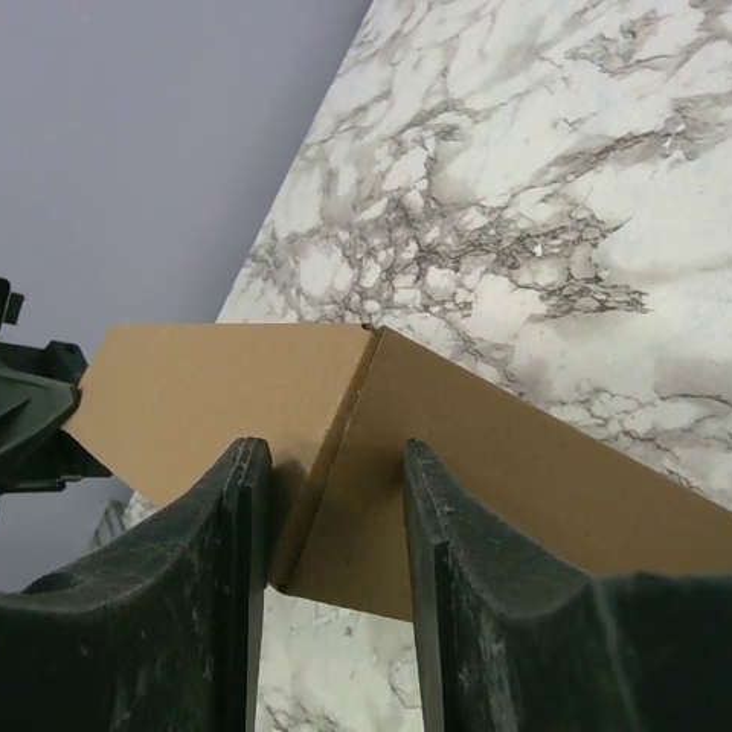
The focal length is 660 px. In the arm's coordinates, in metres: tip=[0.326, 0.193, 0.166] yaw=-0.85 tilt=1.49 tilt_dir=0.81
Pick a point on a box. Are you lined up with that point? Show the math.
Box: at (510, 459)
Spot straight below the gripper: (342, 454)
Gap right in the picture: about 0.016 m
Gap up in the picture: about 0.005 m
Picture right, in the arm's axes = (cos(yaw), sin(yaw)) = (cos(-0.85), sin(-0.85)) = (0.660, -0.751)
Picture up, in the arm's axes = (-sin(yaw), cos(yaw)) = (0.751, 0.660)
Move = gap right * picture right + gap up * picture up = 0.016 * (0.660, -0.751) + 0.005 * (0.751, 0.660) = (0.014, -0.009) m
Goal = tip + move = (0.326, 0.193) + (0.014, -0.009) = (0.340, 0.184) m
Length of the move = sqrt(0.014^2 + (-0.009)^2) = 0.017 m
Lined up (within 0.02 m)? 0.017 < 0.02, so yes
